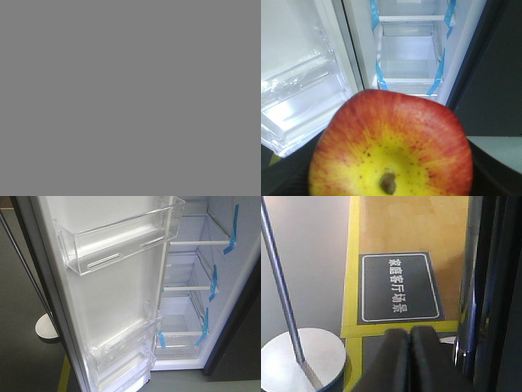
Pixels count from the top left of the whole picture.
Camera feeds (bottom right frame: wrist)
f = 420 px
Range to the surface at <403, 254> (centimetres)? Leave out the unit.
184.2
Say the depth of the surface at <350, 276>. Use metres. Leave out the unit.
1.729
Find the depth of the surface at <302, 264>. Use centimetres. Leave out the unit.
181.1
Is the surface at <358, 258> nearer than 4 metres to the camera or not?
Yes
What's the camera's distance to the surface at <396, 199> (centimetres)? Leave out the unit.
230.3
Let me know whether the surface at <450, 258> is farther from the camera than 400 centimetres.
No
